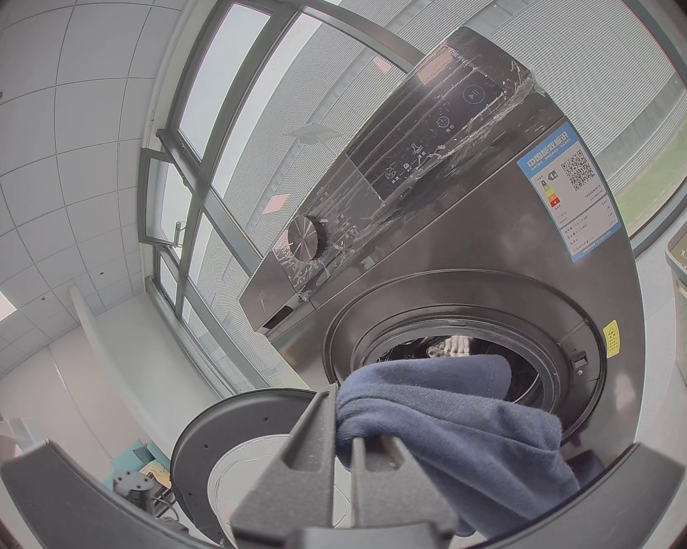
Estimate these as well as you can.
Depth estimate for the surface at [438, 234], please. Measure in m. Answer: Around 0.201 m.
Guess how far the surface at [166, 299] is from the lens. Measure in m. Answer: Around 3.110 m.
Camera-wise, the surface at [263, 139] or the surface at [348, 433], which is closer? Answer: The surface at [348, 433].
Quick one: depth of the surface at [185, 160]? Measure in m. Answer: Around 1.455 m.
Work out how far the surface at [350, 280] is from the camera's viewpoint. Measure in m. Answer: Around 0.274 m.
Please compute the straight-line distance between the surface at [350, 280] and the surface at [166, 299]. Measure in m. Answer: Around 4.258 m.
